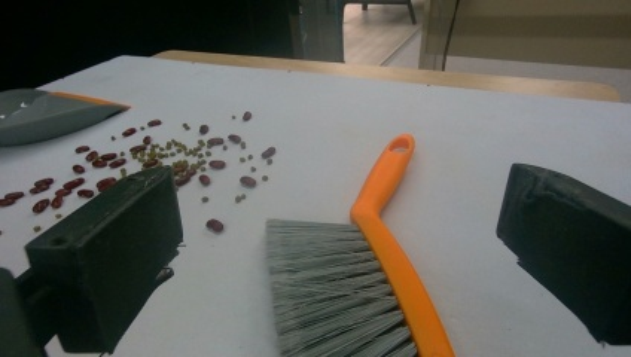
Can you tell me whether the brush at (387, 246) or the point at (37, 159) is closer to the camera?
the brush at (387, 246)
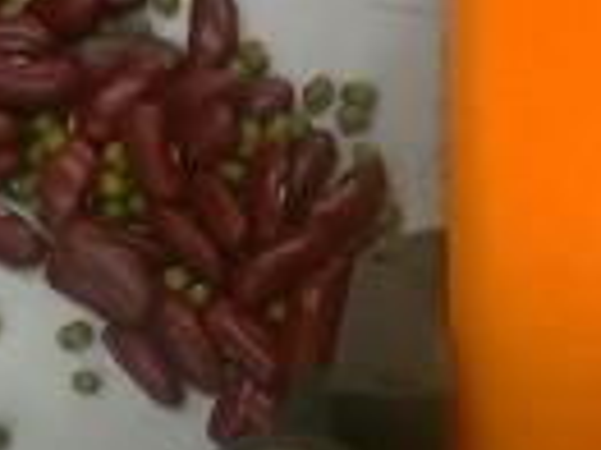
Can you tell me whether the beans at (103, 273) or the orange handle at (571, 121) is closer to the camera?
the orange handle
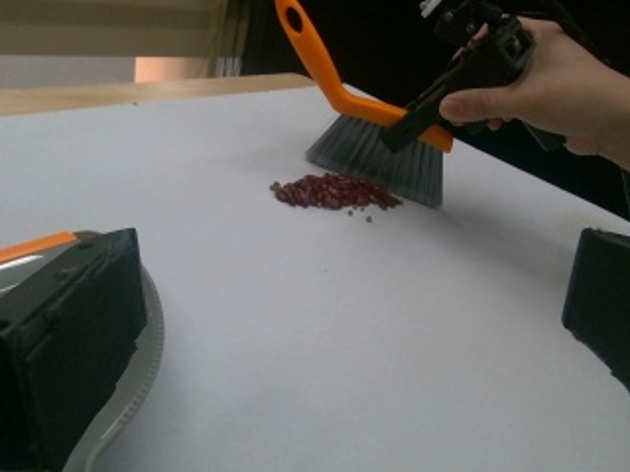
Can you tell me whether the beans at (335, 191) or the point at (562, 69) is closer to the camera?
the point at (562, 69)
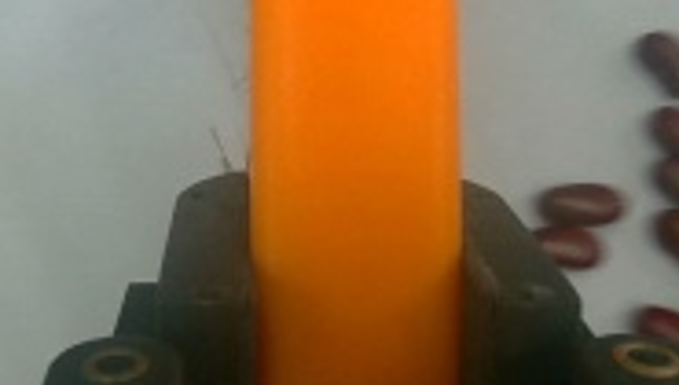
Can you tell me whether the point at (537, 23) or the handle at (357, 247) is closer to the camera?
the handle at (357, 247)
